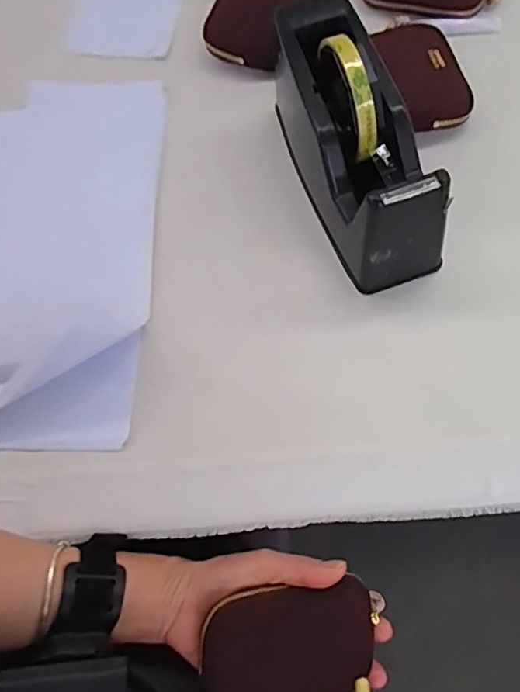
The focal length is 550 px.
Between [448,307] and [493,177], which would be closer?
[448,307]

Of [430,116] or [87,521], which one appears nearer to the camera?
[87,521]

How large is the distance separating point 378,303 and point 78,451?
23.9 centimetres

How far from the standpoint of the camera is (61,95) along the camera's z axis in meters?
0.508

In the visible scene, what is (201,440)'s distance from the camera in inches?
15.27

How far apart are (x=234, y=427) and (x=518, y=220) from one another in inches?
11.14

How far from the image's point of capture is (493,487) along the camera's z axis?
13.47 inches

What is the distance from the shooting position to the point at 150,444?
388mm

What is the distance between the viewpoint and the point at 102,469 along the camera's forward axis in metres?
0.384

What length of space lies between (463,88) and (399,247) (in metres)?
0.180

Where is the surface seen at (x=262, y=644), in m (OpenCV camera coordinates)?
(0.002, 0.193, 0.346)

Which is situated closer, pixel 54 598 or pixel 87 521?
pixel 54 598

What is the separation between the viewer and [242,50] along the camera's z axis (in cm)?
50.6

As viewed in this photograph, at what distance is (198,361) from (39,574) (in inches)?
6.65

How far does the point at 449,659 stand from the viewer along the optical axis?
1.022 m

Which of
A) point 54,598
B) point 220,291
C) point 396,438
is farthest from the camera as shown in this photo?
point 220,291

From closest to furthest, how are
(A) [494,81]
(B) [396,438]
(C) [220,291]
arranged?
1. (B) [396,438]
2. (C) [220,291]
3. (A) [494,81]

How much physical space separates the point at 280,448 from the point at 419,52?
35.3cm

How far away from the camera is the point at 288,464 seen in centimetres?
37.4

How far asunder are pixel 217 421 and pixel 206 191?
198 millimetres

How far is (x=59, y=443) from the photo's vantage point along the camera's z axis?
0.396m

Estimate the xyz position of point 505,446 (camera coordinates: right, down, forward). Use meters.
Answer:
(0.168, 0.069, 0.354)

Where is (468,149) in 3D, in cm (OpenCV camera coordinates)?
(17.8, -16.7, 45.9)
